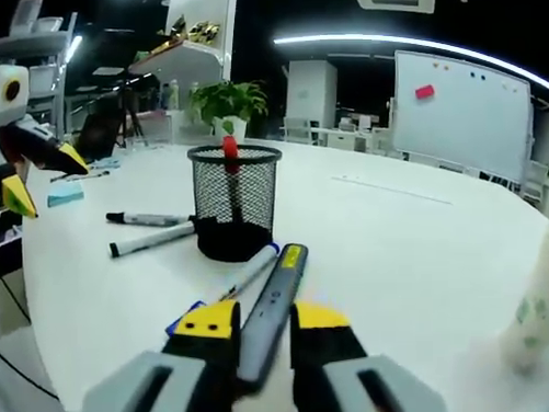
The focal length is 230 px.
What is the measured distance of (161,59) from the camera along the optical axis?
3.480 ft

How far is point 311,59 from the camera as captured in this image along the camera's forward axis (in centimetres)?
477.3

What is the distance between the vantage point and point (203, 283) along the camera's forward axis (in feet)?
0.582

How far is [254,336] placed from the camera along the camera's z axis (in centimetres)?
12.0

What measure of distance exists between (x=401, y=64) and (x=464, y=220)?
3.621ft

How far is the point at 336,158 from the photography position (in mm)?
815

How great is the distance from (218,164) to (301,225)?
153 mm

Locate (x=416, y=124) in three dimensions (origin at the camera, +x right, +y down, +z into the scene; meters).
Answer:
(0.784, -0.432, 1.029)

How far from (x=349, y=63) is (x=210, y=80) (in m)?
5.118

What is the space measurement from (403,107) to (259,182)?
123.5cm

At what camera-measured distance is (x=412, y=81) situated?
0.965 metres

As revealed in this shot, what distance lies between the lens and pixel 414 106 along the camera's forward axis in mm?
1005

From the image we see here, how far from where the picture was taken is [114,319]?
12.1 centimetres

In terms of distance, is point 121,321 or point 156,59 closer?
point 121,321

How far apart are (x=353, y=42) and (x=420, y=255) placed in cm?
531.9

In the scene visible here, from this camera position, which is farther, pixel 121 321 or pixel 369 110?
pixel 369 110

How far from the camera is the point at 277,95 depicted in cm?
505.8

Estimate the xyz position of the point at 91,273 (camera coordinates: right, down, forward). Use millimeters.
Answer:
(-169, 66, 158)

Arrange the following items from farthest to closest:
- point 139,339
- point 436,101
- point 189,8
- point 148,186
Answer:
point 189,8
point 436,101
point 148,186
point 139,339

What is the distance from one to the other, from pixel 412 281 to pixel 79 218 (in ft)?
1.389

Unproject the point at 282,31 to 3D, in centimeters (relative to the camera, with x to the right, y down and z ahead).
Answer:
(17.2, -324.5, 339.7)

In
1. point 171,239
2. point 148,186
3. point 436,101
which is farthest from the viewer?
point 436,101

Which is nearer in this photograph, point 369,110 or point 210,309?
point 210,309
